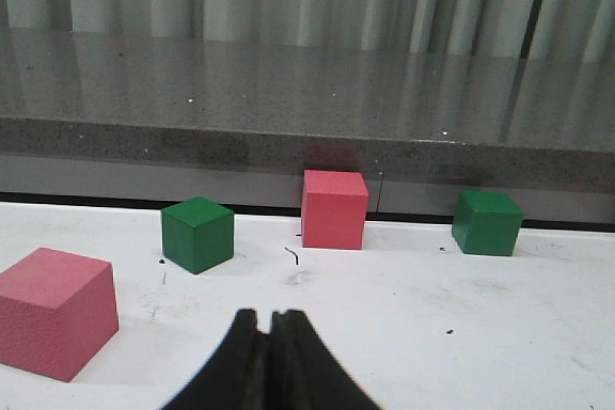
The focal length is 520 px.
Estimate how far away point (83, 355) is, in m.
0.355
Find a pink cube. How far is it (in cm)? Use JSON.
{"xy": [48, 310], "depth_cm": 32.0}
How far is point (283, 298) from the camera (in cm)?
44.1
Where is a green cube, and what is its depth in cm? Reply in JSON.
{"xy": [198, 227], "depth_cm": 44.9}
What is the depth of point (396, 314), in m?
0.430
